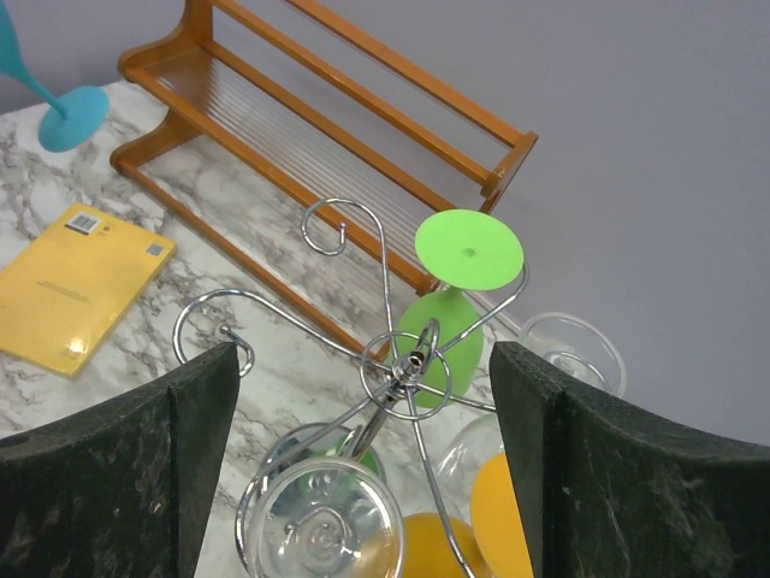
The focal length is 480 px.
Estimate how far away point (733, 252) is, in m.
0.501
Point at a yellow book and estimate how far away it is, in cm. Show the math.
Position in the image: (81, 273)
Edges: (13, 354), (120, 221)
Span in pixels = sqrt((120 - 13)**2 + (354 - 221)**2) = 171 px
True span ~ 21.0 cm
Distance from the camera = focal length * true span / span in pixels = 480 * 21.0 / 171 = 58.9 cm
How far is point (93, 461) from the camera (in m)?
0.073
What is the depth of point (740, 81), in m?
0.425
